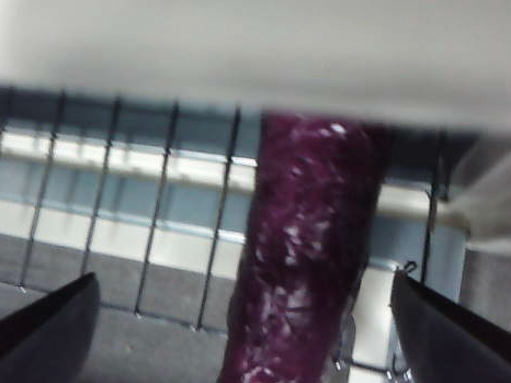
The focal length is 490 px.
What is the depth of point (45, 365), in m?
0.10
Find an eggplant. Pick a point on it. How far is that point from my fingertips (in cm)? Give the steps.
Where the fingertips would meet: pixel (250, 285), depth ≈ 13.4 cm
Eggplant: pixel (302, 279), depth ≈ 12.6 cm
Forward = object depth − fingertip depth = 12.6 − 13.4 = -0.8 cm
Right of the fingertips ≈ 1.3 cm
Down from the fingertips ≈ -0.3 cm
Distance = √(forward² + right² + down²) = √((-0.8)² + 1.3² + (-0.3)²) = 1.6 cm
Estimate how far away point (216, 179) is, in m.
0.23
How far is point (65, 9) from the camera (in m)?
0.09
